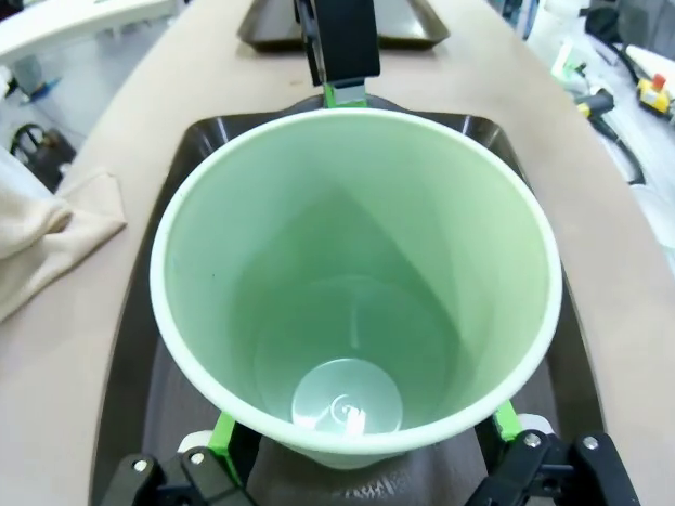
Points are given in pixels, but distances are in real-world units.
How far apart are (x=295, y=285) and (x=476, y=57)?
48.6 cm

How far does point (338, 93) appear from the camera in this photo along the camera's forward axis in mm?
200

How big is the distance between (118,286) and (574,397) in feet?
1.05

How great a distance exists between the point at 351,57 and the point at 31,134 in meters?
2.01

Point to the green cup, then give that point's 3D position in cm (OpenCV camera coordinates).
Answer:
[358,262], at (0.7, 0.4, 14.2)

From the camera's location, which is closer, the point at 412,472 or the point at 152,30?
the point at 412,472

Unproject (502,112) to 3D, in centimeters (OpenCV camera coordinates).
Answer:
(18.3, -15.7, 39.4)

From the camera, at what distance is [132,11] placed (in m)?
0.79

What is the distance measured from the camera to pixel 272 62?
46.0 centimetres

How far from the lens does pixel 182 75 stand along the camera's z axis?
452mm

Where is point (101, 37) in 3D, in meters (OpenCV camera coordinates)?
(-2.217, -2.037, 2.840)

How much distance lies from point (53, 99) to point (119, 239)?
2.95m

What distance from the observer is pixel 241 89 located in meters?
0.42

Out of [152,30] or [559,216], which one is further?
[152,30]

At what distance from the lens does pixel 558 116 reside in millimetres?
399

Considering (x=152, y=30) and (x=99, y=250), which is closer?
(x=99, y=250)

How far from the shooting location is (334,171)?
4.38 inches

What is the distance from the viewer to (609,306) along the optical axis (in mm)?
248
